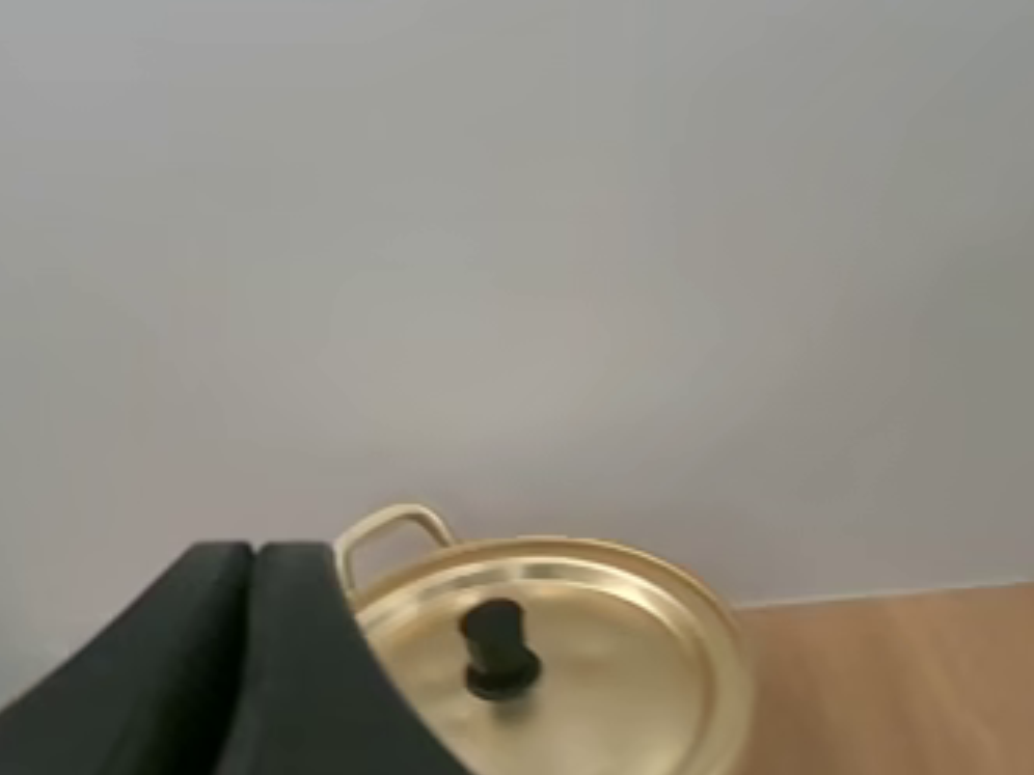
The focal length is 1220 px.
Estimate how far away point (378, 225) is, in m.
0.482
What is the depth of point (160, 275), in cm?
50.4
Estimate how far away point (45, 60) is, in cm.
46.8
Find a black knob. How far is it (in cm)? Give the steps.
Location: (493, 645)
Edge pixels: (494, 598), (505, 697)
Size in pixels = √((505 - 494)² + (697 - 598)²) = 100 px
Physical size ≈ 3.3 cm
Depth = focal length · physical size / size in pixels = 1220 · 3.3 / 100 = 40.3 cm
